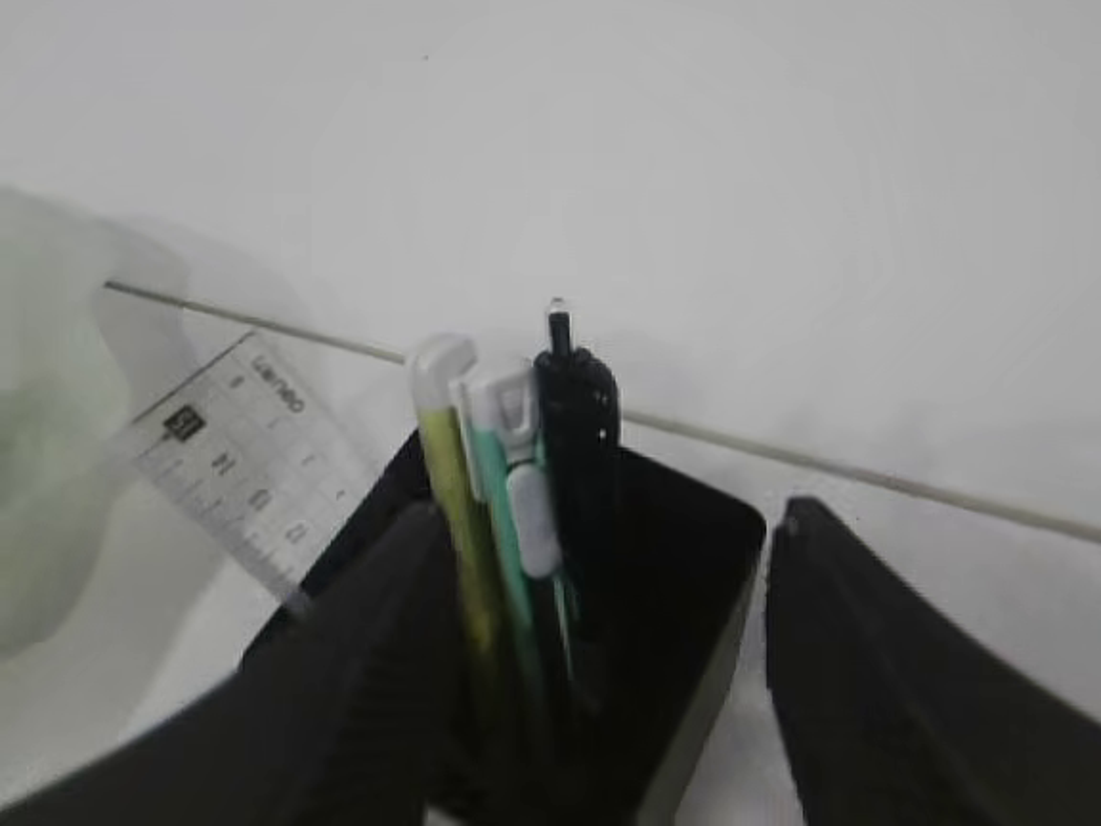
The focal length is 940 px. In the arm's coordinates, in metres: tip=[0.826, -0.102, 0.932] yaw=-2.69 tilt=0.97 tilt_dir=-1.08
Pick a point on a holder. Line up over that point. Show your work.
Holder: pixel (671, 672)
Spot straight below the gripper: (625, 662)
Gap right in the picture ≈ 0.009 m
Gap up in the picture ≈ -0.002 m
Picture right, in the arm's axes = (cos(yaw), sin(yaw)) = (cos(-2.69), sin(-2.69)) = (-0.900, -0.436)
Picture up, in the arm's axes = (-sin(yaw), cos(yaw)) = (0.436, -0.900)
Move = gap right · picture right + gap up · picture up = 0.009 · (-0.900, -0.436) + (-0.002) · (0.436, -0.900) = (-0.009, -0.002) m
Goal = tip + move = (0.826, -0.102) + (-0.009, -0.002) = (0.817, -0.104) m
Distance to move = √((-0.009)² + (-0.002)²) = 0.009 m
Lined up to begin with (within 0.02 m)? 0.009 < 0.02, so yes
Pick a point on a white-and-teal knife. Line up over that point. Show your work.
White-and-teal knife: pixel (511, 480)
Spot straight below the gripper: (625, 662)
Gap right in the picture ≈ -0.022 m
Gap up in the picture ≈ 0.031 m
Picture right, in the arm's axes = (cos(yaw), sin(yaw)) = (cos(-2.69), sin(-2.69)) = (-0.900, -0.436)
Picture up, in the arm's axes = (-sin(yaw), cos(yaw)) = (0.436, -0.900)
Move = gap right · picture right + gap up · picture up = -0.022 · (-0.900, -0.436) + 0.031 · (0.436, -0.900) = (0.033, -0.018) m
Goal = tip + move = (0.826, -0.102) + (0.033, -0.018) = (0.859, -0.120) m
Distance to move = √(0.033² + (-0.018)²) = 0.038 m
Lined up to begin with (within 0.02 m)? 0.038 ≥ 0.02, so no
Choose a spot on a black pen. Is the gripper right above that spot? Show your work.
Black pen: pixel (580, 425)
Spot straight below the gripper: (625, 662)
Gap right in the picture ≈ -0.007 m
Gap up in the picture ≈ 0.038 m
Picture right, in the arm's axes = (cos(yaw), sin(yaw)) = (cos(-2.69), sin(-2.69)) = (-0.900, -0.436)
Picture up, in the arm's axes = (-sin(yaw), cos(yaw)) = (0.436, -0.900)
Move = gap right · picture right + gap up · picture up = -0.007 · (-0.900, -0.436) + 0.038 · (0.436, -0.900) = (0.023, -0.031) m
Goal = tip + move = (0.826, -0.102) + (0.023, -0.031) = (0.849, -0.133) m
Distance to move = √(0.023² + (-0.031)²) = 0.039 m
Lined up (within 0.02 m)? 0.039 ≥ 0.02, so no
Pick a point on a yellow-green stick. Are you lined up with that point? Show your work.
Yellow-green stick: pixel (448, 480)
Spot straight below the gripper: (625, 662)
Gap right in the picture ≈ -0.035 m
Gap up in the picture ≈ 0.033 m
Picture right, in the arm's axes = (cos(yaw), sin(yaw)) = (cos(-2.69), sin(-2.69)) = (-0.900, -0.436)
Picture up, in the arm's axes = (-sin(yaw), cos(yaw)) = (0.436, -0.900)
Move = gap right · picture right + gap up · picture up = -0.035 · (-0.900, -0.436) + 0.033 · (0.436, -0.900) = (0.046, -0.014) m
Goal = tip + move = (0.826, -0.102) + (0.046, -0.014) = (0.872, -0.116) m
Distance to move = √(0.046² + (-0.014)²) = 0.048 m
Lined up (within 0.02 m)? 0.048 ≥ 0.02, so no
